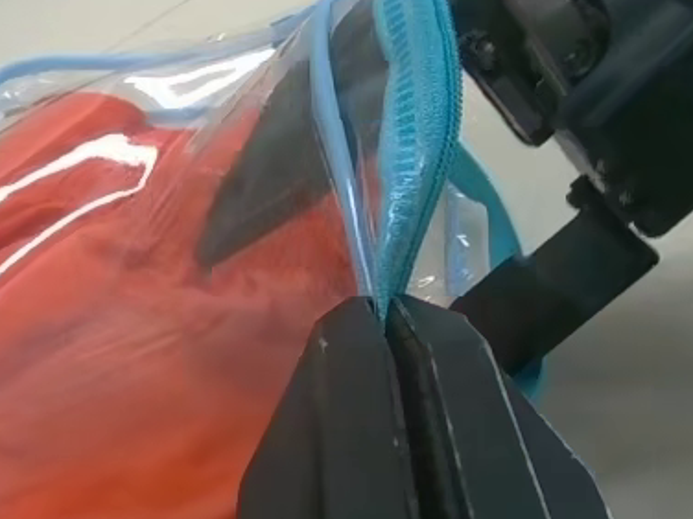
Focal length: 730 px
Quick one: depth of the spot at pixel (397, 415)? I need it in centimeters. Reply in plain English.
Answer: In this image, the depth of the spot at pixel (397, 415) is roughly 6.7 centimeters.
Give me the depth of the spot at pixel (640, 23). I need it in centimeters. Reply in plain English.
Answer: The distance from the camera to the spot at pixel (640, 23) is 14.0 centimeters.
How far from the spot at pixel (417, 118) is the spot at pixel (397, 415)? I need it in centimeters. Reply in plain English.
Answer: Measured point to point, the spot at pixel (397, 415) and the spot at pixel (417, 118) are 5.3 centimeters apart.
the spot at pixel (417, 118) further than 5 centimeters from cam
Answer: yes
